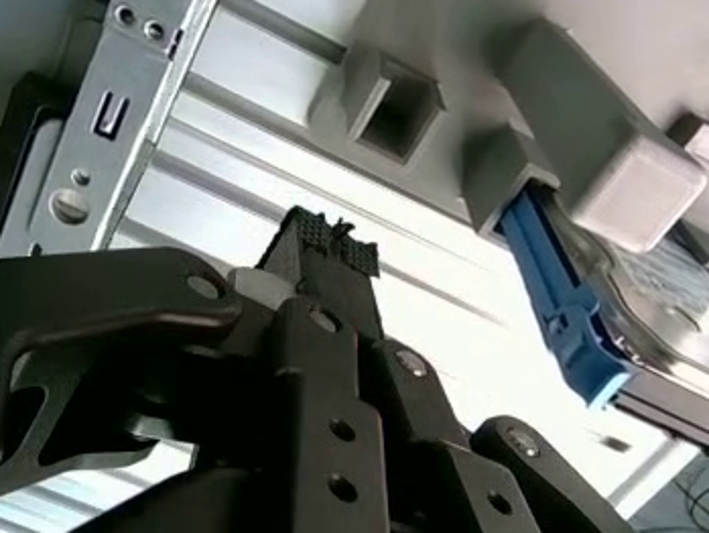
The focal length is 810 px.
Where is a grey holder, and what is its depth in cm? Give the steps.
Pixel: (579, 119)
Edge pixels: (553, 171), (627, 96)
Size in the image = sqrt((627 - 553)^2 + (171 - 96)^2) = 105 px
Actual size: about 2.9 cm
Distance = focal length * actual size / size in the image = 810 * 2.9 / 105 = 22.4 cm
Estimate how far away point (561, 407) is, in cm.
43.8
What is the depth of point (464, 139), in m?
0.353
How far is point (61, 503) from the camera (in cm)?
49.7
